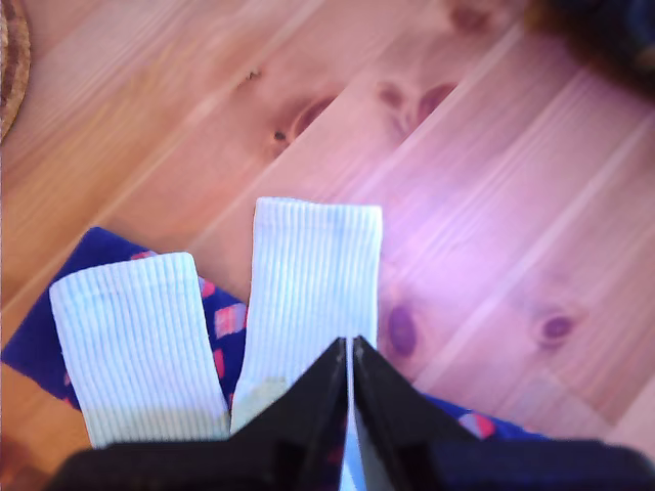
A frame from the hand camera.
the surface at (289,117) distance from viewpoint ... 26.9 centimetres
point-to-point distance the surface at (146,393)–the surface at (114,21) ... 21.4 centimetres
Euclidean distance the surface at (610,215) to the surface at (289,117) ... 19.2 centimetres
depth of the surface at (281,186) ... 26.3 centimetres
nearer item, the surface at (114,21) vs the surface at (220,380) ... the surface at (220,380)
viewer distance to the surface at (253,131) ... 26.7 centimetres
farther target (the surface at (146,393), the surface at (610,215)) ... the surface at (610,215)
the surface at (281,186) → the surface at (253,131) length ... 3.7 centimetres
